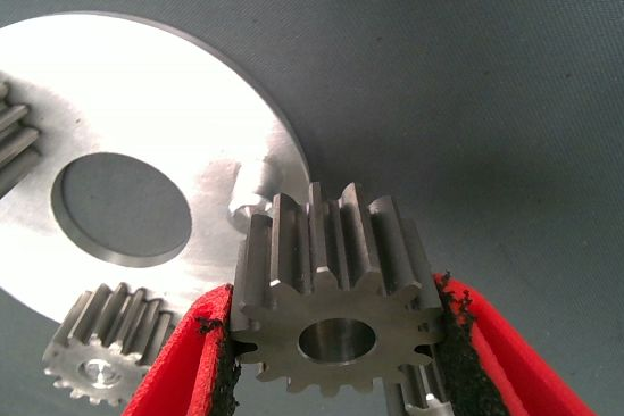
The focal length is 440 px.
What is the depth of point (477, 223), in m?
0.166
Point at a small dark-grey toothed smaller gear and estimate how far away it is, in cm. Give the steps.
Pixel: (113, 334)
Opposite edges: (72, 397), (141, 289)
Size in pixels = sqrt((141 - 72)^2 + (397 - 289)^2) = 128 px
Physical size ≈ 4.9 cm
Depth = focal length * physical size / size in pixels = 440 * 4.9 / 128 = 16.8 cm
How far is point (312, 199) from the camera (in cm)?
8.8
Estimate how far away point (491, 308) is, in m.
0.077
